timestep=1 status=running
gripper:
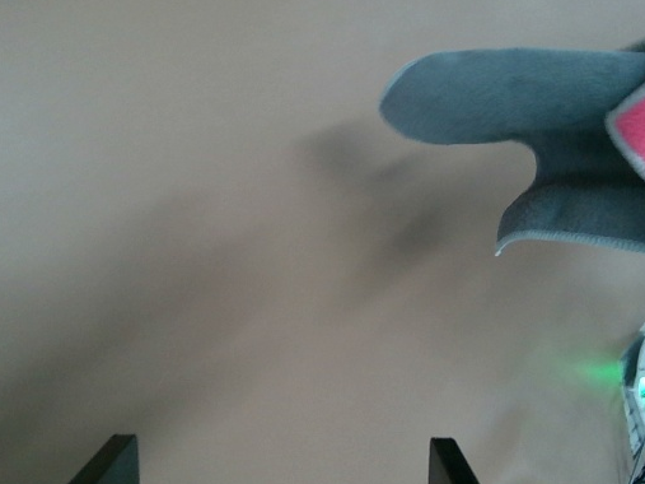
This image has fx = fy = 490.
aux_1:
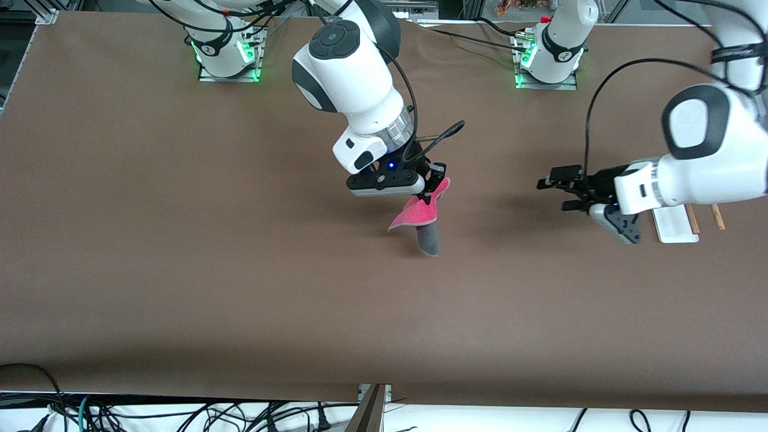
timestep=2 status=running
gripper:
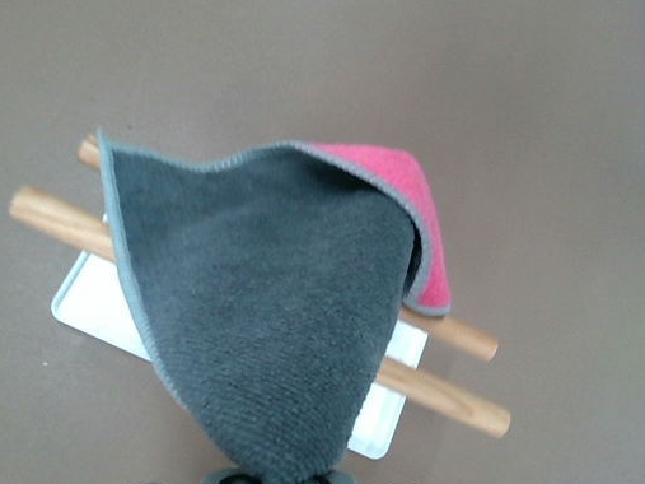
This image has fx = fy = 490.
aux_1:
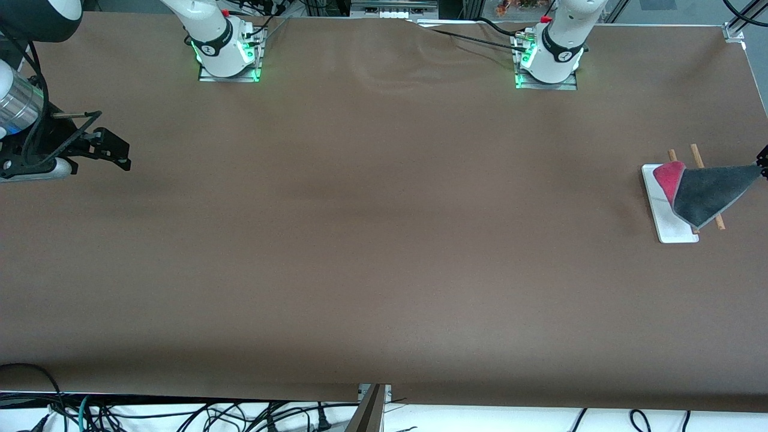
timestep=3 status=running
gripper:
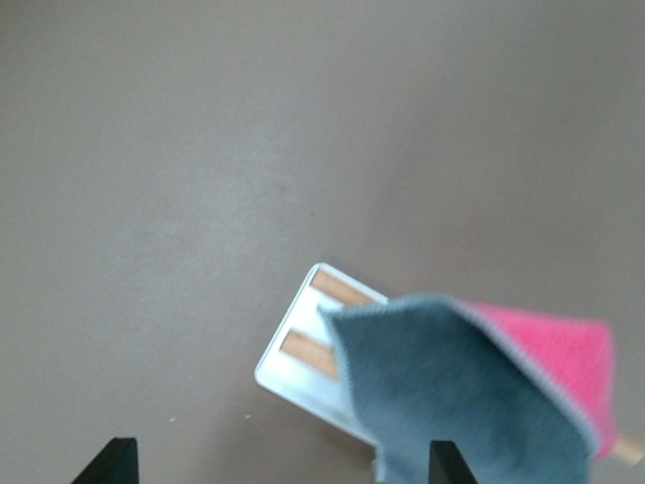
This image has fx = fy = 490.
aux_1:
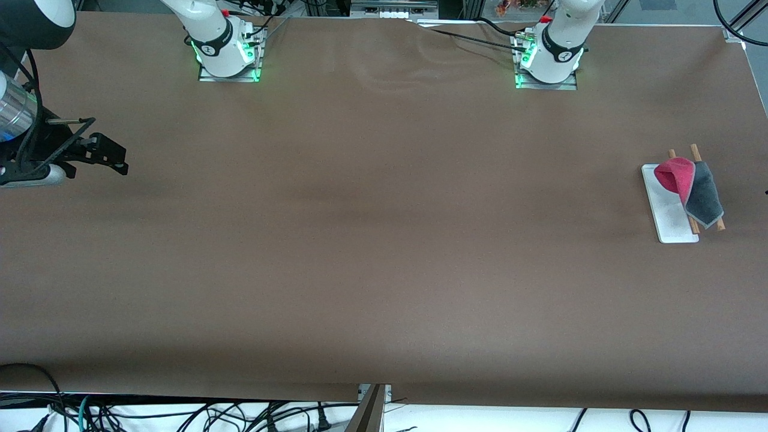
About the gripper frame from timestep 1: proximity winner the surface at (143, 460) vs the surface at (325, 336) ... The surface at (143, 460).
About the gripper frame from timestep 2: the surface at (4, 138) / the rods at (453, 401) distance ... 31.0 centimeters.
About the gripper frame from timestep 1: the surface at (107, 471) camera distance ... 12.6 centimeters.
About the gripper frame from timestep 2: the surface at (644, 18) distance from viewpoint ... 52.3 centimeters.
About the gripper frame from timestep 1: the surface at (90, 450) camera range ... 29.0 centimeters.
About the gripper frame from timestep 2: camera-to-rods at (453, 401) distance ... 22.4 centimeters.
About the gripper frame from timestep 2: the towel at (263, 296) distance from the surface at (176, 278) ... 3.2 centimeters.
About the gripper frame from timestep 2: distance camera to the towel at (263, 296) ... 16.2 centimeters.
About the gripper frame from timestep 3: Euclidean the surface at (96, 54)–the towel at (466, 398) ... 36.9 centimeters.
